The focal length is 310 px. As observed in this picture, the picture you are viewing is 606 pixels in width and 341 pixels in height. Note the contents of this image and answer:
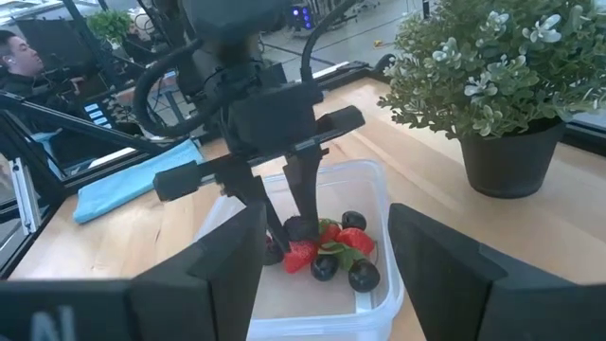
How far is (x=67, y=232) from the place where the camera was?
1.633 ft

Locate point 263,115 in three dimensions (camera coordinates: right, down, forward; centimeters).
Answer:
(-2.7, -3.8, 21.8)

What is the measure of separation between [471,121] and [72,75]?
212.1cm

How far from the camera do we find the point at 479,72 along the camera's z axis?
0.212m

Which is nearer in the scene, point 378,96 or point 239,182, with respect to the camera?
point 239,182

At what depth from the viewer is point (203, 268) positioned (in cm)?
6.2

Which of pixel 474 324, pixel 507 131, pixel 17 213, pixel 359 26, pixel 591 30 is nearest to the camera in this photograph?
pixel 474 324

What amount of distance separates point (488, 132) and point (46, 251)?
601mm

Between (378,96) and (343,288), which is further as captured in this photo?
(378,96)

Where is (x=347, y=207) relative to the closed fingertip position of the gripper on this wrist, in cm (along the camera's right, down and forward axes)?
(4.2, 2.7, 24.0)

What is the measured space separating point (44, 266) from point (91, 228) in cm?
7.6

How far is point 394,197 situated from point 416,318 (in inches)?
5.62

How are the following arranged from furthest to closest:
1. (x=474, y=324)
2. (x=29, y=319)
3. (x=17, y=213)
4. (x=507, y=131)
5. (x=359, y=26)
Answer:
(x=359, y=26)
(x=17, y=213)
(x=507, y=131)
(x=474, y=324)
(x=29, y=319)

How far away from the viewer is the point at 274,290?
28.1 cm

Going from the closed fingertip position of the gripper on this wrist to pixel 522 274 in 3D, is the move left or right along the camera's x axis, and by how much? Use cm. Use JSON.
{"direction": "right", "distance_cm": 3.3}

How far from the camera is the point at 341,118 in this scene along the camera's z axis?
0.276 meters

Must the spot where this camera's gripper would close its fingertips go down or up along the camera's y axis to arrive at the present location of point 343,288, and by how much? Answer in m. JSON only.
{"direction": "down", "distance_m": 0.085}

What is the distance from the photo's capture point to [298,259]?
11.28 inches

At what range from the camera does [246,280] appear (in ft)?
0.266

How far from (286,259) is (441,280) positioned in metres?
0.234

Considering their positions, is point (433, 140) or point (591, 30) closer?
point (591, 30)

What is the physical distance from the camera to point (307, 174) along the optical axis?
0.260 metres

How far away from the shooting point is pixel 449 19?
22.7cm

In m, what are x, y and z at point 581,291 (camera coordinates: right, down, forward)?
(0.038, 0.017, 0.041)

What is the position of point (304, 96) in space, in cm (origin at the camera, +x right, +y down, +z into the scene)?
(0.2, -5.2, 21.9)

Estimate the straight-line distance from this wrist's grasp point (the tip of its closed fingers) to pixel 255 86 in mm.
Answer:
143

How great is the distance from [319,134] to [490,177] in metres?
0.166
